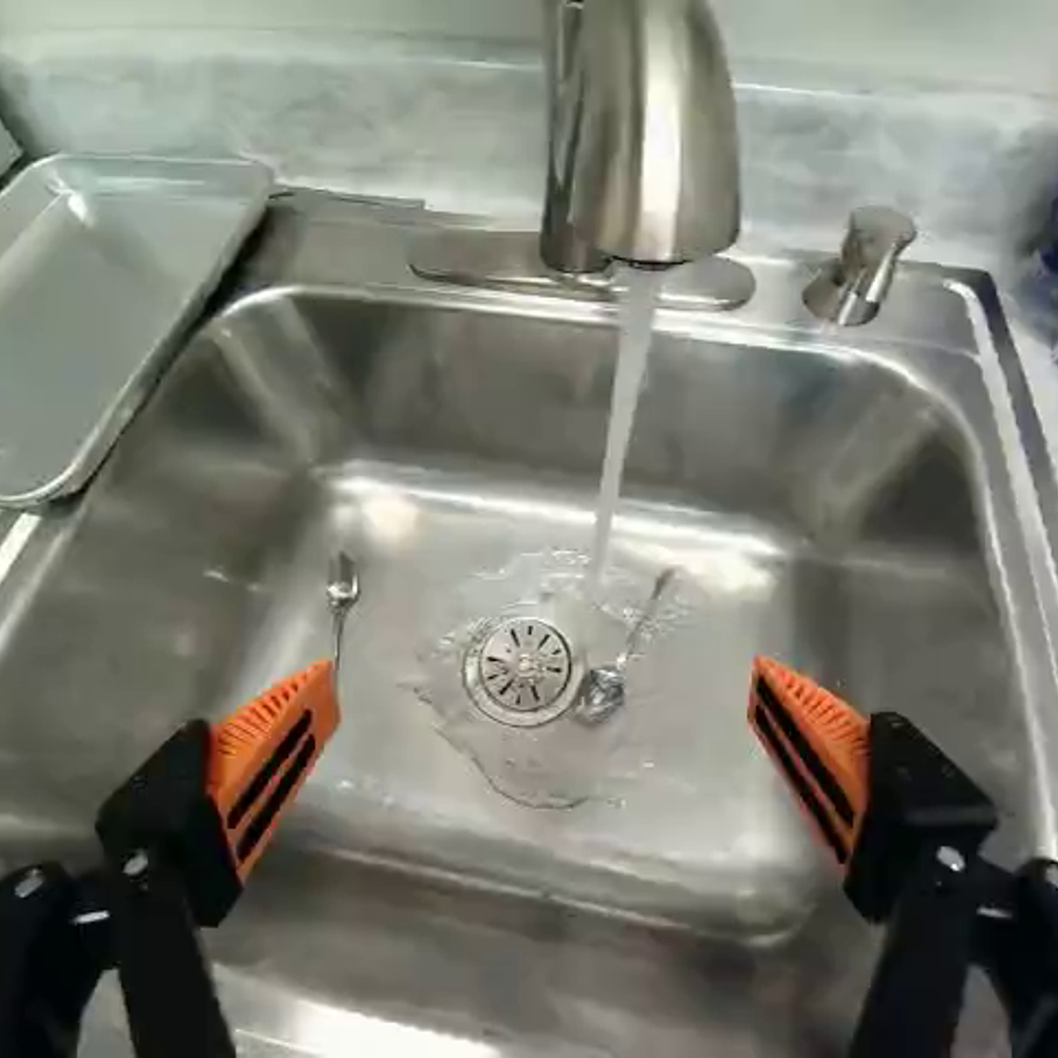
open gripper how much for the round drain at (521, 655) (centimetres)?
Approx. 9.8 centimetres.

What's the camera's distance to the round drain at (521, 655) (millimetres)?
Approx. 495 millimetres.

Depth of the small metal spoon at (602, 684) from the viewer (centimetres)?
Approx. 48.0 centimetres.

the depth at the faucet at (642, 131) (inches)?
Approx. 5.7 inches.

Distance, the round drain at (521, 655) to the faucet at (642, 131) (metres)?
Approx. 0.412 metres.

